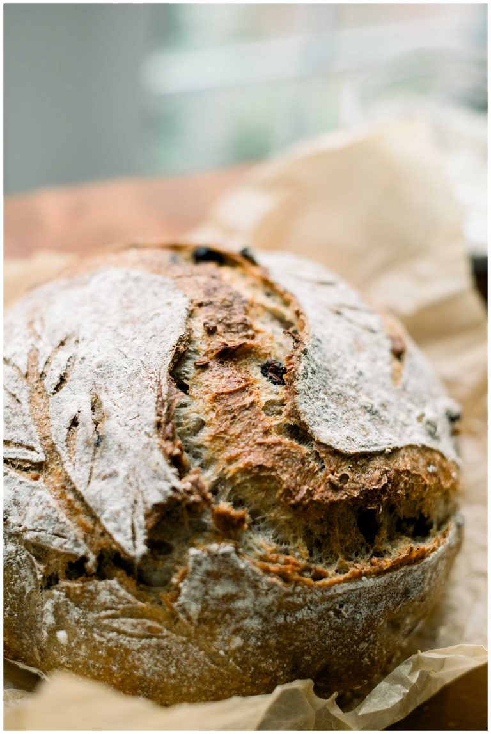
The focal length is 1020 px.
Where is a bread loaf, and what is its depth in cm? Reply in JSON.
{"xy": [220, 475], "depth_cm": 40.1}
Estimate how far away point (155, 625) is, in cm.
39.4
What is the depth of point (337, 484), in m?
0.409
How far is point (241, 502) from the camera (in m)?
0.404
